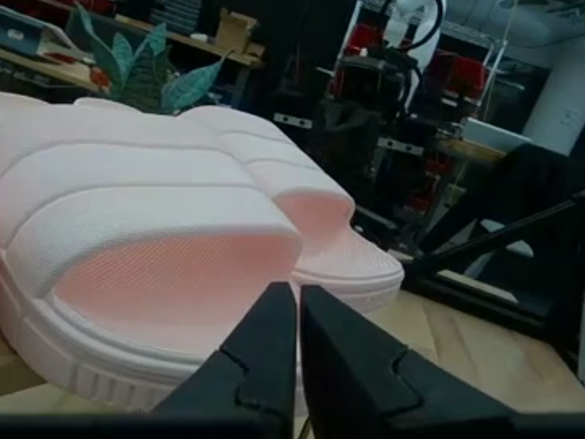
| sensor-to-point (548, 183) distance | 234 centimeters |
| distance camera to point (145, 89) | 57 centimeters |
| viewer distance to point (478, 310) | 79 centimeters |
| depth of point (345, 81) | 61 centimeters |
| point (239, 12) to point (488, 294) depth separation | 409 centimeters |
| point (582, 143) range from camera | 470 centimeters |
